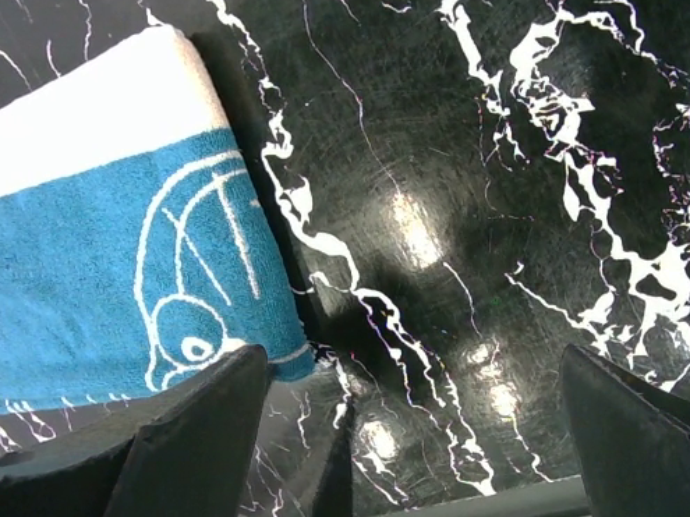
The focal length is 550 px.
- How far forward of the tool tip is the towel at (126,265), along the tool axis (centimetres)?
- 13.3 centimeters
- The towel is on the left or the right of the end effector?
- Left
